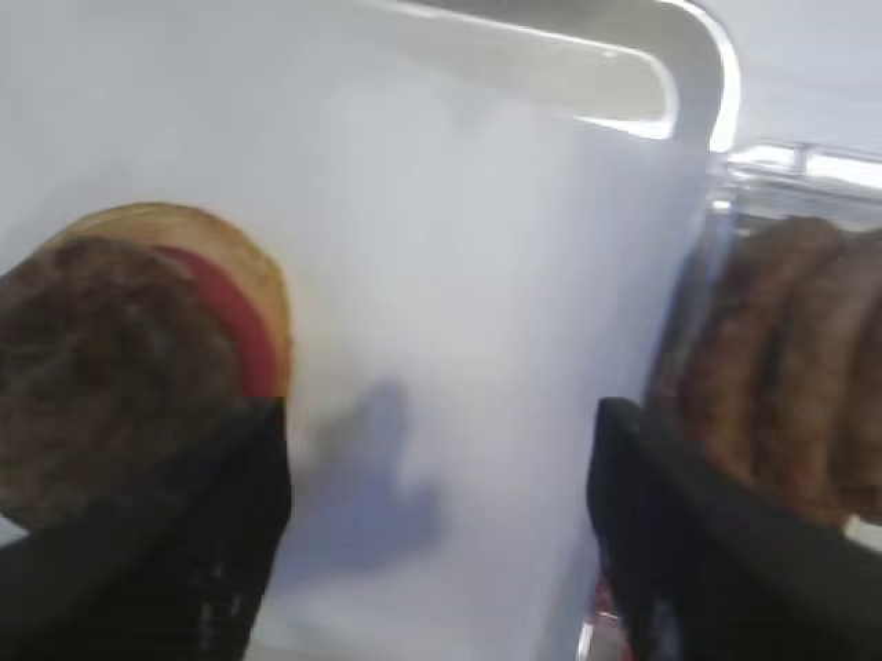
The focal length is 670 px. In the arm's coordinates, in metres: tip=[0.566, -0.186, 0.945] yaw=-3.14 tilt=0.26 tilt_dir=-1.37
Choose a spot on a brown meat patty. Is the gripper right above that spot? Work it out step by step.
Brown meat patty: pixel (117, 365)
Spot straight below the gripper: (457, 342)
Gap right in the image: about -0.098 m
Gap up in the image: about -0.002 m
Image right, in the arm's axes = (cos(yaw), sin(yaw)) = (cos(-3.14), sin(-3.14)) = (-1.000, -0.002)
Image up, in the arm's axes = (-sin(yaw), cos(yaw)) = (0.002, -1.000)
Move = gap right * image right + gap up * image up = -0.098 * (-1.000, -0.002) + (-0.002) * (0.002, -1.000) = (0.098, 0.002) m
Goal = tip + move = (0.566, -0.186) + (0.098, 0.002) = (0.664, -0.184) m
Distance to move = sqrt(0.098^2 + 0.002^2) = 0.098 m
Lined up (within 0.02 m)? 0.098 >= 0.02, so no
